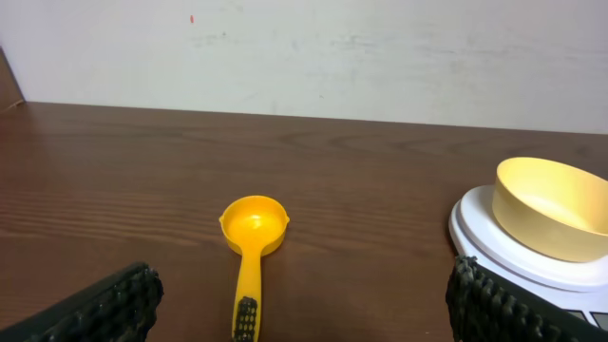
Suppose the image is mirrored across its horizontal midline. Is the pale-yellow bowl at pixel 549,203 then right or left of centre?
right
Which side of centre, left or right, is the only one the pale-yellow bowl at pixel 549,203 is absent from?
left
